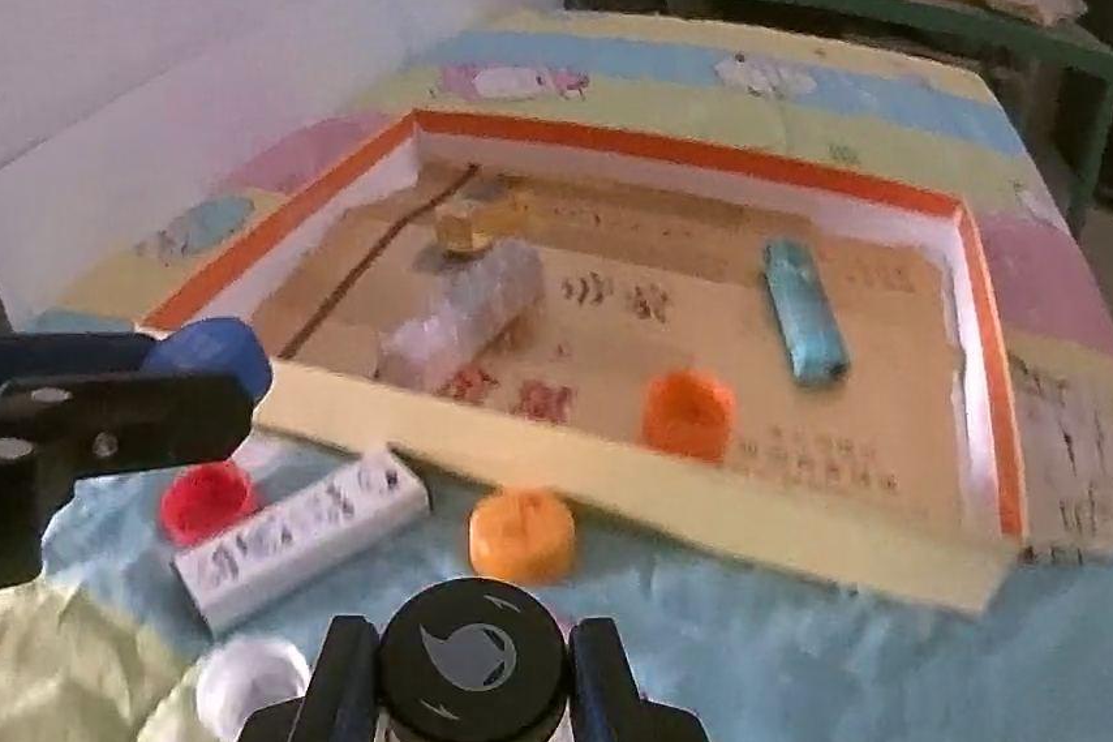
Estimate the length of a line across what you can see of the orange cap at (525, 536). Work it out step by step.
True size ≈ 3.0 cm
Opposite edges: (468, 536), (575, 536)
Size in pixels = 575 − 468 = 107 px
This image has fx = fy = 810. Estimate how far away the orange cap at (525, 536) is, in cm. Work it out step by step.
Depth = focal length × true size / size in pixels = 810 × 3.0 / 107 = 22.7 cm
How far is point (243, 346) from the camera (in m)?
0.17
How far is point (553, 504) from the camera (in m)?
0.23
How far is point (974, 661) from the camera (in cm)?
18.8
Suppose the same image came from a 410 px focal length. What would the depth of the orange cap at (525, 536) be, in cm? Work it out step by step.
Depth = focal length × true size / size in pixels = 410 × 3.0 / 107 = 11.5 cm
